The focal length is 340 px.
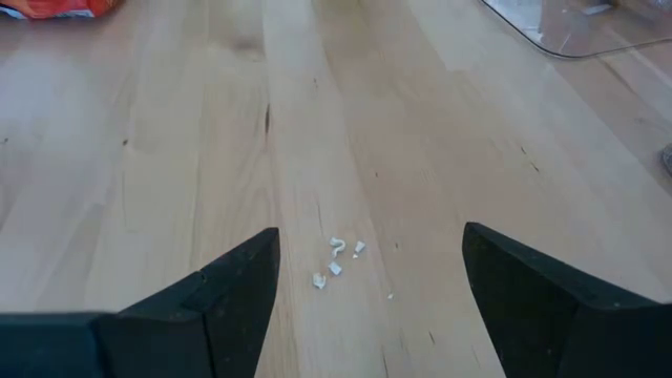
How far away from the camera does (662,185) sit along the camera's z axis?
21.2cm

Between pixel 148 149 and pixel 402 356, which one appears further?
pixel 148 149

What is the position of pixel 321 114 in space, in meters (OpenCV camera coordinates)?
(-0.009, -0.050, 0.232)

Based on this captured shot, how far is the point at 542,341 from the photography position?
71 millimetres

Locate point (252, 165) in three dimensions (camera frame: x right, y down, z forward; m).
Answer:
(-0.049, -0.014, 0.203)

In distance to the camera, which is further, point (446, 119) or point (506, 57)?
point (506, 57)

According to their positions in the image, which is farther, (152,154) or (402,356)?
(152,154)

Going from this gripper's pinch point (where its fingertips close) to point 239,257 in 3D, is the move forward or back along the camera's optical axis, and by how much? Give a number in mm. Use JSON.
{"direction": "back", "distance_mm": 26}

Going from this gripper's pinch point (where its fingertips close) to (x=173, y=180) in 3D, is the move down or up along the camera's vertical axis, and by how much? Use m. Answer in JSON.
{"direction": "up", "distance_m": 0.024}

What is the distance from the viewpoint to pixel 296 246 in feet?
0.57

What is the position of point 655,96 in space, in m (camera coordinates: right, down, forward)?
(0.253, -0.073, 0.266)

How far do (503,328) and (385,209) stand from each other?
0.356ft

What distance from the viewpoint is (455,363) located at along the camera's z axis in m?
0.14

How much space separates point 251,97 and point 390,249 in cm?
14.4

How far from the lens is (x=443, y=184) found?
0.665ft

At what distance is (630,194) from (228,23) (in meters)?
0.32

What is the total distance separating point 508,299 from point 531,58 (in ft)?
0.91

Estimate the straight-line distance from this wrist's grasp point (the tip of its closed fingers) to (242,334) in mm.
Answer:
48

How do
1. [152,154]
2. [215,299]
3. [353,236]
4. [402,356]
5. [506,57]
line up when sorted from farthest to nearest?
[506,57]
[152,154]
[353,236]
[402,356]
[215,299]

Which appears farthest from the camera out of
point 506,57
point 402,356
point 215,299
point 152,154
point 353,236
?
point 506,57

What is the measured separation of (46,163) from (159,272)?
10.5 cm

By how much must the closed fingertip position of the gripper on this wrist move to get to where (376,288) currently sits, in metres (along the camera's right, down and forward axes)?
(0.009, 0.029, 0.054)

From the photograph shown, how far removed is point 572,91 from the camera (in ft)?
0.87

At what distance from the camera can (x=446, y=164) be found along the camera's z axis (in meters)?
0.21

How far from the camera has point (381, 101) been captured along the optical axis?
0.24 meters

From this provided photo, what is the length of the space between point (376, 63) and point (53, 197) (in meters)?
0.23

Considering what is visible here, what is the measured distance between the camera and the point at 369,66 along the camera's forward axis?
26.7cm
